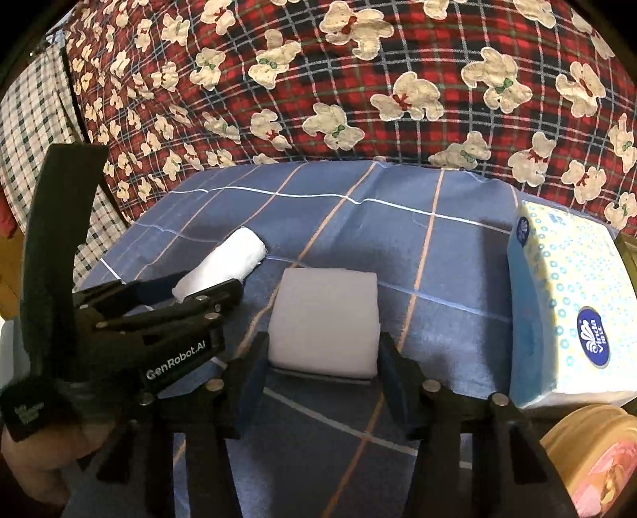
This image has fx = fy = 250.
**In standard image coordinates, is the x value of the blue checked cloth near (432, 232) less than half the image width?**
No.

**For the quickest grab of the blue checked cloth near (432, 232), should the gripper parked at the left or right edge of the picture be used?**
Right.

